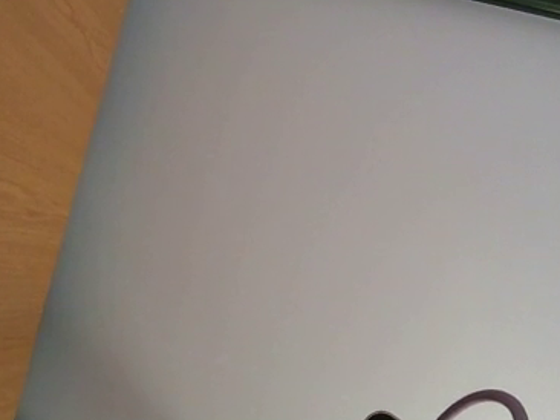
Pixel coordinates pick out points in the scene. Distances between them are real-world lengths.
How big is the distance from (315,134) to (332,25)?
0.461 feet

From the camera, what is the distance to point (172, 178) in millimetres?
753

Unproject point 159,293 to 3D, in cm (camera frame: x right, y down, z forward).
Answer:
(-14.9, 10.4, 73.1)

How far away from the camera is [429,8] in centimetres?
78.2

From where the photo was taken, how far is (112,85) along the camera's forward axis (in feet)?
2.532

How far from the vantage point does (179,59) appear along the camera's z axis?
778mm

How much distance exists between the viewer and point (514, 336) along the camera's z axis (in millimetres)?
718

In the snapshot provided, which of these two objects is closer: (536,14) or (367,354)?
(367,354)

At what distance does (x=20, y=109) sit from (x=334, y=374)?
454 millimetres

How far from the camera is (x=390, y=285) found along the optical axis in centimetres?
73.0

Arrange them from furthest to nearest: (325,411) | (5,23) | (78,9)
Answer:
(325,411) → (78,9) → (5,23)

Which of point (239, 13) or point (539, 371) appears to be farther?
point (239, 13)

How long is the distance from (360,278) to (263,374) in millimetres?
166

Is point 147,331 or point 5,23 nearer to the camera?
point 5,23

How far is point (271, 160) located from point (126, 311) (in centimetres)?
26.1

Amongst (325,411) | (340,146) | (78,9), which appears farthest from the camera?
(340,146)

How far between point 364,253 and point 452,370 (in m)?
0.175

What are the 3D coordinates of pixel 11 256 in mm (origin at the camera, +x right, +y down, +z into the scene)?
(-255, 44, 554)

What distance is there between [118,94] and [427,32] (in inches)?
15.54

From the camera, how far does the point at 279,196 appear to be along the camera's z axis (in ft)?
2.458

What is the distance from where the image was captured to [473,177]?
74.8 cm

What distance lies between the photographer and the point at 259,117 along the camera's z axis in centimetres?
76.5

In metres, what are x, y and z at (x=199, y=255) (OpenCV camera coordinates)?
(-0.100, 0.057, 0.738)
